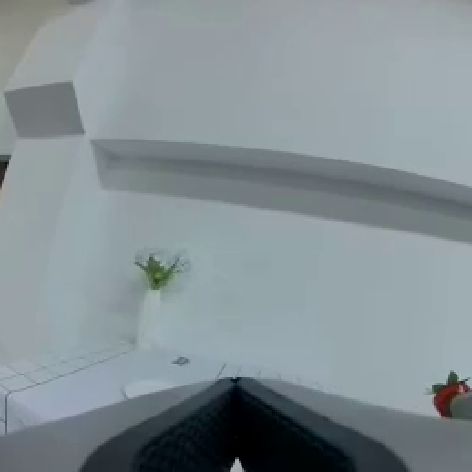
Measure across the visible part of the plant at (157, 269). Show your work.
Actual size ≈ 15.3 cm
Endpoints: (141, 269), (186, 269)
Apparent size = 186 - 141 = 45 px
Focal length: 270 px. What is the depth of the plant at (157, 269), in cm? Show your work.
Depth = focal length × actual size / apparent size = 270 × 15.3 / 45 = 91.8 cm
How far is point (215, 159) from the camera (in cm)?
102.1
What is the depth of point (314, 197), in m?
1.02
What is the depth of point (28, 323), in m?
0.83
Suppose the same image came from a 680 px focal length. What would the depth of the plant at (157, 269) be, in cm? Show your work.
Depth = focal length × actual size / apparent size = 680 × 15.3 / 45 = 231.2 cm
